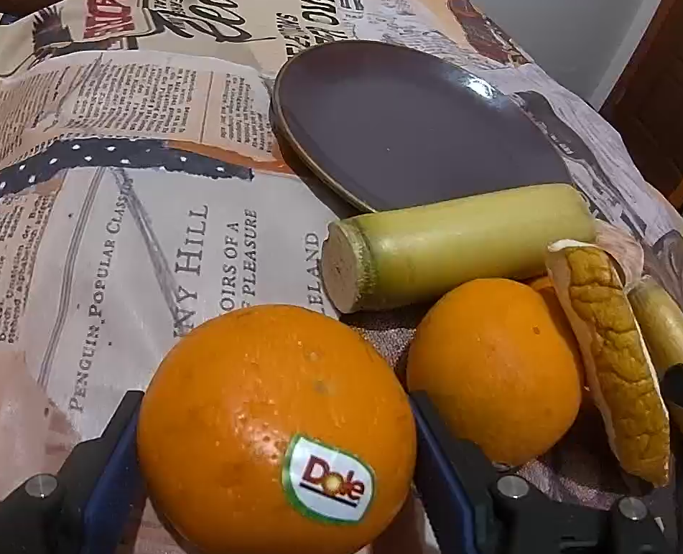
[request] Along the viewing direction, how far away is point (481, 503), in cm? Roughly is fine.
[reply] roughly 7 centimetres
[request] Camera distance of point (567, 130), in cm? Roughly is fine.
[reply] roughly 36 centimetres
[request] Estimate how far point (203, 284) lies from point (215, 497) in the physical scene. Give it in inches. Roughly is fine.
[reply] roughly 3 inches
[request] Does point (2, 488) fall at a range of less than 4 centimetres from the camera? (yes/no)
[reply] no
